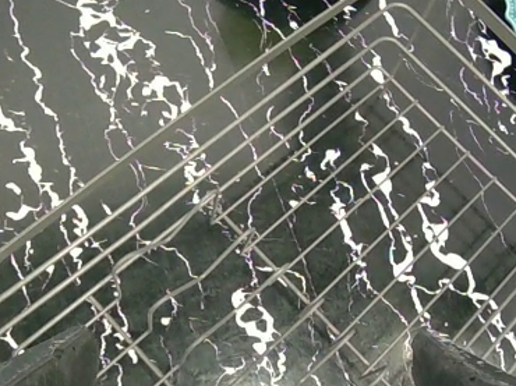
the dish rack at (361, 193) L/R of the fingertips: Right.
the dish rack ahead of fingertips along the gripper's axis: 25.7 centimetres.
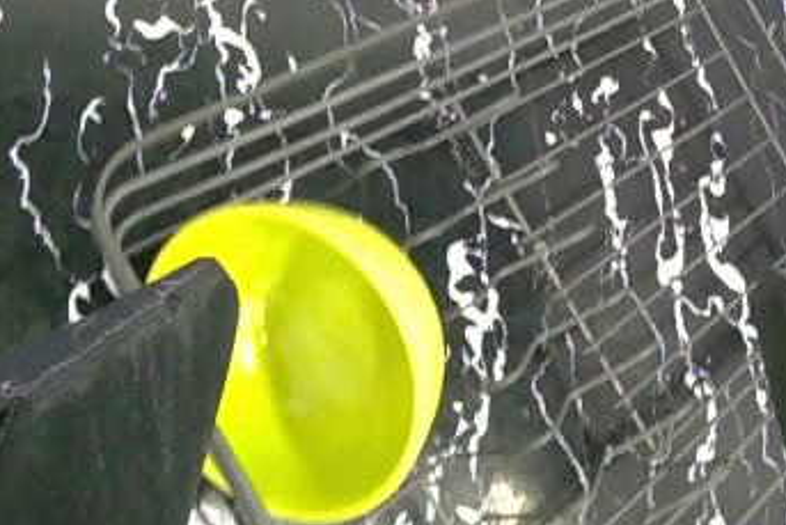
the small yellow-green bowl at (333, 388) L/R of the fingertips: Left.
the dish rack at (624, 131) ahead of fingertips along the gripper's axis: 26.6 centimetres.
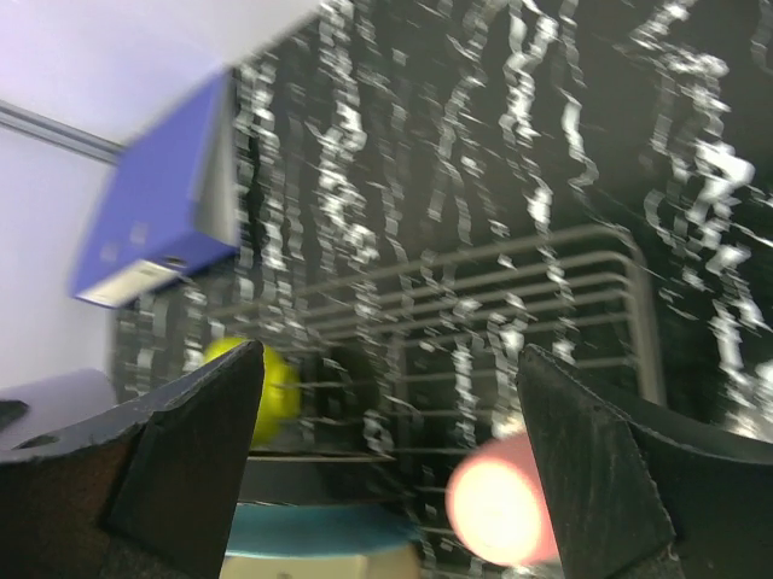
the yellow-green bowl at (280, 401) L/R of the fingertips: Left.
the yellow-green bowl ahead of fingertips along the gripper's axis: 11.9 centimetres.
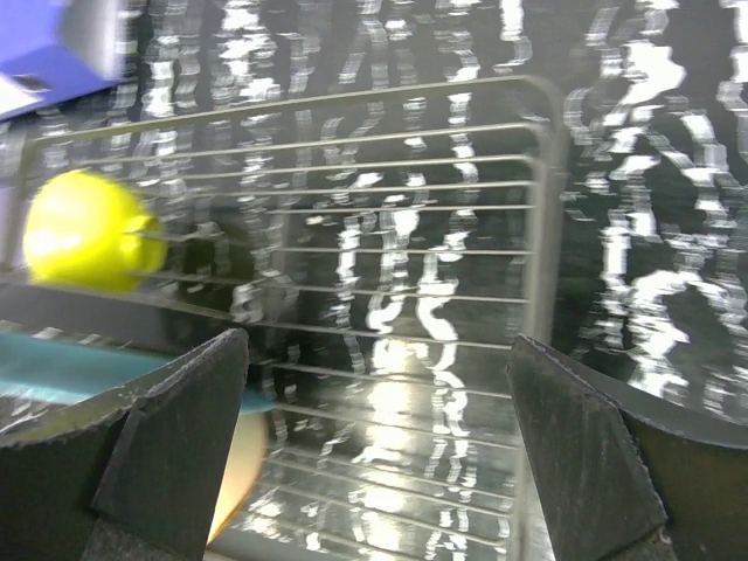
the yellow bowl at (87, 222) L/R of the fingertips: Left.
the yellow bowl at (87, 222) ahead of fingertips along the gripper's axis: 16.9 centimetres.
